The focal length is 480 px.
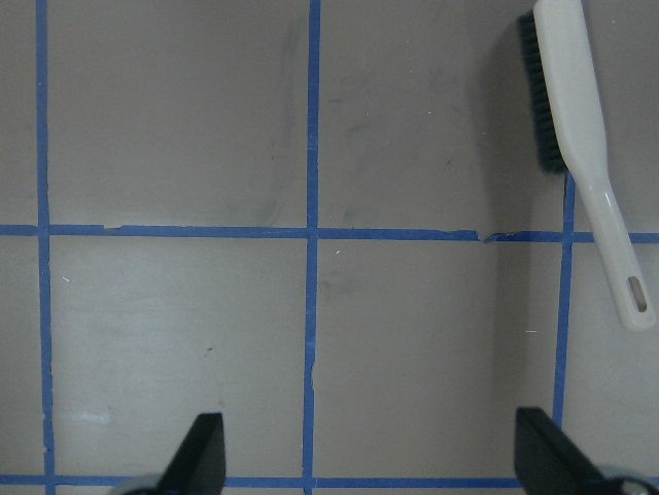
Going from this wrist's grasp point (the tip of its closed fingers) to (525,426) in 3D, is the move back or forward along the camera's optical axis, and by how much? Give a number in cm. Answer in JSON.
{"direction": "back", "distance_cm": 2.1}

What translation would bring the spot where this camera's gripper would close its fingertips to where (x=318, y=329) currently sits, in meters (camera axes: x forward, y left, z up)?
(0.286, 0.027, -0.020)

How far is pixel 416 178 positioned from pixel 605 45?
0.21 m

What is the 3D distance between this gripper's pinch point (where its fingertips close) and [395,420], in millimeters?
317

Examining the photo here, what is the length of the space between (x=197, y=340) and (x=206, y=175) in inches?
6.01

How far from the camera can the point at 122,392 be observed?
44.5 centimetres

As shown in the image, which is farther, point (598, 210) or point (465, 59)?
point (465, 59)

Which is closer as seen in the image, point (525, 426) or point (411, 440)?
point (525, 426)

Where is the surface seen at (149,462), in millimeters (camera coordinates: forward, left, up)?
(451, 177, -207)

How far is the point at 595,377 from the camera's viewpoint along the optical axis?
455mm

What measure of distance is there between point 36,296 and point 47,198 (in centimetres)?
9.1

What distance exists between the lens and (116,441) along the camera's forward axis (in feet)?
1.47

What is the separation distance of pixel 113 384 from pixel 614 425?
1.576 ft

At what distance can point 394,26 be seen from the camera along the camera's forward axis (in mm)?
426

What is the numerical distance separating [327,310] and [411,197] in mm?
130

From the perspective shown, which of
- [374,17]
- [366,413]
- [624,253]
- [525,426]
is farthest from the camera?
[366,413]

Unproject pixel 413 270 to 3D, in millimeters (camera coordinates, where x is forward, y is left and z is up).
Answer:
(443, -72, -24)

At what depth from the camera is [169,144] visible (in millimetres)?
429

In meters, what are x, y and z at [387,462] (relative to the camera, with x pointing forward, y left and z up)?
(0.457, -0.050, -0.210)

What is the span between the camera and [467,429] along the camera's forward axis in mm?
456

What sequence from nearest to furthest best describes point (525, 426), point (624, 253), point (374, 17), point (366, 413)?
point (525, 426)
point (624, 253)
point (374, 17)
point (366, 413)

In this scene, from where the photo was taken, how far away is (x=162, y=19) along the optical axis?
1.378ft

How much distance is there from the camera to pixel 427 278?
1.456ft

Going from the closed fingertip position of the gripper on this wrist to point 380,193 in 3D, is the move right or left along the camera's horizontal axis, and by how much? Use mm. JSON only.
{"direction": "right", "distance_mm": 30}

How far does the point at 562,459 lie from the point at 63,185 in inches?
17.61

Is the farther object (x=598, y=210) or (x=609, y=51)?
(x=609, y=51)

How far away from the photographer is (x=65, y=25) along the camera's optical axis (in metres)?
0.42
